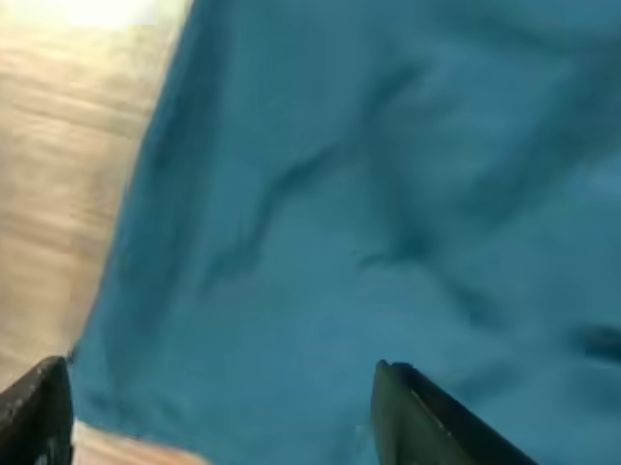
Does the cloth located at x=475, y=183 lie on the left-hand or right-hand side of the gripper?
(a) left
(b) right
b
